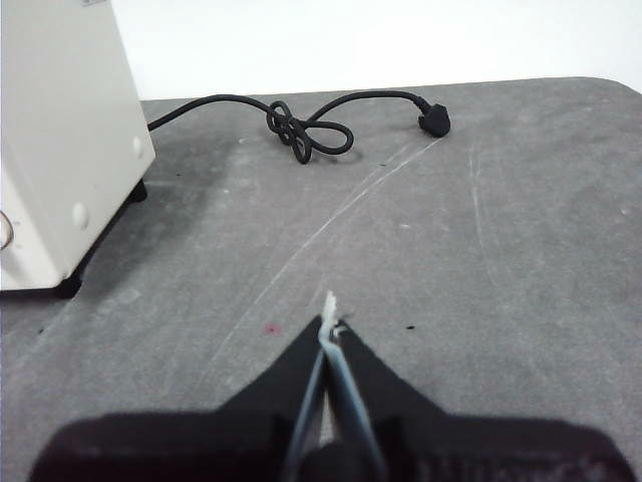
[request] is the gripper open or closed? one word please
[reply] closed
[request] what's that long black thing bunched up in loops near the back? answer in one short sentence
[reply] it's a power cord with a plug on the end.
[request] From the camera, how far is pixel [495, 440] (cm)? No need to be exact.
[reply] I'd say 5 centimetres.
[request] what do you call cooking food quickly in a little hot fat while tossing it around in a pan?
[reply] sautéing
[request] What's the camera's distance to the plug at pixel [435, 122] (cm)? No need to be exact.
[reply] Looks like 52 centimetres.
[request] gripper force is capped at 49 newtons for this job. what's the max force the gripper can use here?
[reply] 49 newtons
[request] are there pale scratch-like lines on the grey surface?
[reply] yes, there are a few
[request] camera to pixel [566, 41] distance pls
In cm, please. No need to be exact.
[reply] 66 centimetres.
